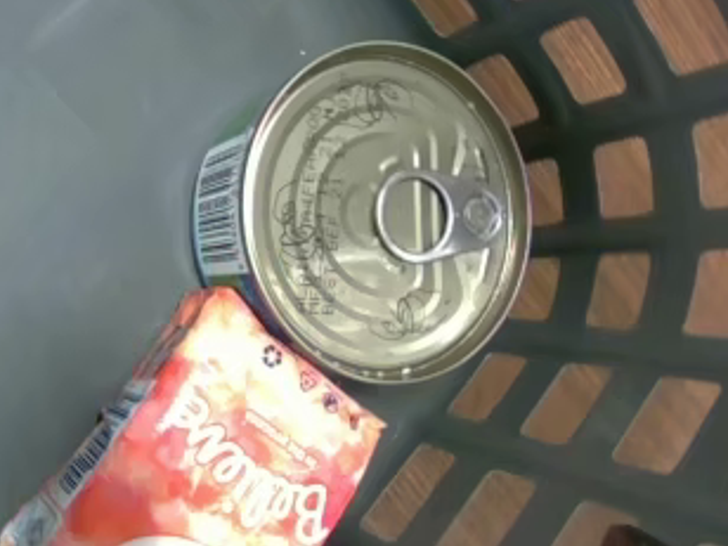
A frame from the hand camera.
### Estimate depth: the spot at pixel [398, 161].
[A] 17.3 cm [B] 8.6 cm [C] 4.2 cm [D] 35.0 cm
[A]

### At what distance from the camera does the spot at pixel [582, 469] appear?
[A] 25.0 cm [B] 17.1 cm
[B]

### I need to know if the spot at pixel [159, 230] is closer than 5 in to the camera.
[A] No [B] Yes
[A]

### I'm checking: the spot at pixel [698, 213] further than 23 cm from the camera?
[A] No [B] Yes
[A]

